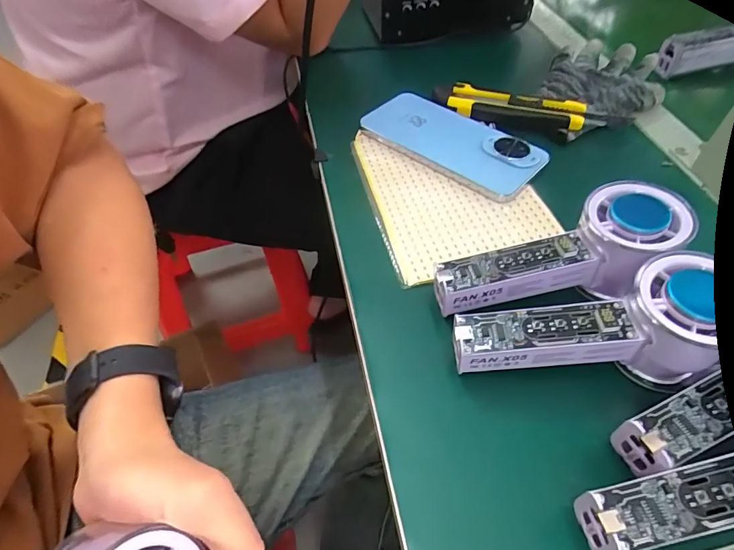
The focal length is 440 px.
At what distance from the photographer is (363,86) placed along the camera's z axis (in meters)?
0.582

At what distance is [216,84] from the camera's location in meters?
0.547

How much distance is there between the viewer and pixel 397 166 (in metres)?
0.380

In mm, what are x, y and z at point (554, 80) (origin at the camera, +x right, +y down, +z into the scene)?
(186, -193, 442)

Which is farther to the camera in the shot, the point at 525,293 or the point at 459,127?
the point at 459,127

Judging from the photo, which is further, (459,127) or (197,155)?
(197,155)

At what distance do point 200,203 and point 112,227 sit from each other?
0.415 metres

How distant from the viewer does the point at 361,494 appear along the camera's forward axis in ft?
1.884

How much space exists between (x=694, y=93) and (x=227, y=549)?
25.45 inches

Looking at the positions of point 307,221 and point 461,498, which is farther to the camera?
point 307,221

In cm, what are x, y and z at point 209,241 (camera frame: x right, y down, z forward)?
(-27.4, -5.9, 77.4)

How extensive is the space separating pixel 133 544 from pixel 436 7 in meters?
0.569

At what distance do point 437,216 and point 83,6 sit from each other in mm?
403

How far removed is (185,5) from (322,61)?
171 mm

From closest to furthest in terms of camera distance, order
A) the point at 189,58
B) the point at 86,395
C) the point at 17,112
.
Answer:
the point at 86,395, the point at 17,112, the point at 189,58

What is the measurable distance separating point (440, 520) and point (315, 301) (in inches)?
31.18

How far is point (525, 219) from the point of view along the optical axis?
0.339 meters

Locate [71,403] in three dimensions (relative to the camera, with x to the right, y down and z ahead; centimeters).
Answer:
(-15.6, 6.8, 23.6)

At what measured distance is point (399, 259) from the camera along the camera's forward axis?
1.026 feet

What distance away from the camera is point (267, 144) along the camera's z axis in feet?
1.978

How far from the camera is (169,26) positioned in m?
0.474

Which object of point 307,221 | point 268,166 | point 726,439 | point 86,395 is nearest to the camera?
point 726,439

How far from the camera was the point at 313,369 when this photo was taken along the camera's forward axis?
19.95 inches
